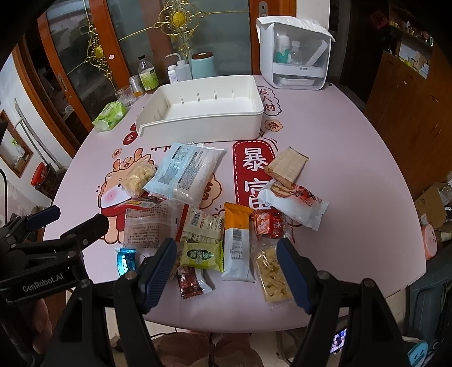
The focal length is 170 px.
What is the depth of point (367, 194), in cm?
29.5
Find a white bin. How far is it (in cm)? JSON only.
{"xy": [217, 108], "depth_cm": 48.4}
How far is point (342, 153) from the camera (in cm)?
36.0
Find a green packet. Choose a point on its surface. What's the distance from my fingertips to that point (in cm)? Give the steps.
Where the fingertips would meet: at (227, 241), depth ≈ 12.9 cm
Green packet: at (197, 255), depth ≈ 24.5 cm
Forward = object depth − fingertip depth = 24.5 − 12.9 = 11.6 cm
Right of the fingertips ≈ -4.5 cm
Down from the fingertips ≈ 5.6 cm
Straight-line distance = √(forward² + right² + down²) = √(11.6² + (-4.5)² + 5.6²) = 13.6 cm
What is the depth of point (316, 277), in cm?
7.0
